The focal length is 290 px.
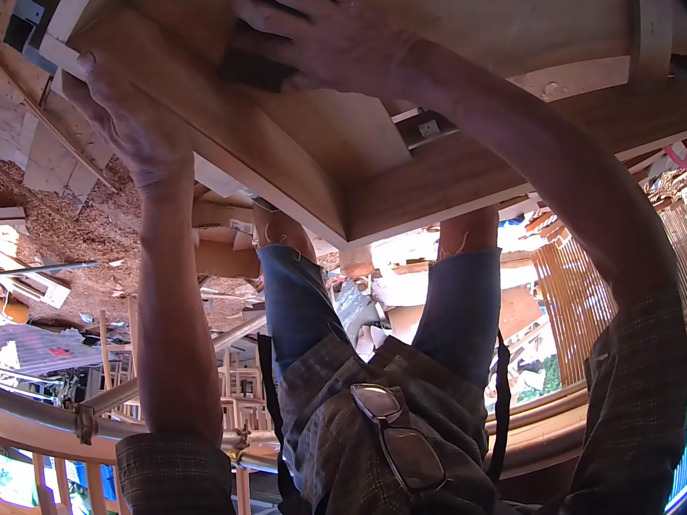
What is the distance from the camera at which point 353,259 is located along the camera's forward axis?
124.0 centimetres

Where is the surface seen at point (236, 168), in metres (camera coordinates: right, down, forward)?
(-0.082, -0.069, 0.206)

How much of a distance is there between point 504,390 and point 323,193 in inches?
14.34

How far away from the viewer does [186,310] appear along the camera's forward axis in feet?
0.59

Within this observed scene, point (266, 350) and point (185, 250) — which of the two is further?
point (266, 350)

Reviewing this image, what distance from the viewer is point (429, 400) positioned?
0.32 metres

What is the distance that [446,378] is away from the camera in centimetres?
35.5

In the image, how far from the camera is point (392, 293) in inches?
90.50

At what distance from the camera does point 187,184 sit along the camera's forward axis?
0.538 feet

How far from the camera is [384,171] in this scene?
33.9cm

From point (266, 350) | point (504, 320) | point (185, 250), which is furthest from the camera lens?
point (504, 320)

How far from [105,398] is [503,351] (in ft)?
2.56

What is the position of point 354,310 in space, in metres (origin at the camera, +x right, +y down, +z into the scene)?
(0.100, 0.455, 2.487)

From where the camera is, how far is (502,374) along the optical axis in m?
0.36

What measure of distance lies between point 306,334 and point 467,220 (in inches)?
10.72

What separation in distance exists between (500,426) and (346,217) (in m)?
0.37

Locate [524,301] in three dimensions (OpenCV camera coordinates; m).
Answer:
(1.756, 0.418, 2.371)

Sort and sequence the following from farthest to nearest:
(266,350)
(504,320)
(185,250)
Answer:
(504,320) > (266,350) > (185,250)

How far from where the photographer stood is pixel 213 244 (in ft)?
3.62

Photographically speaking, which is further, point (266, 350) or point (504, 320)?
point (504, 320)

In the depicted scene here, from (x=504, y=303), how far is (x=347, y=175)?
9.744ft

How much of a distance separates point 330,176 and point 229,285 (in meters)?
1.60
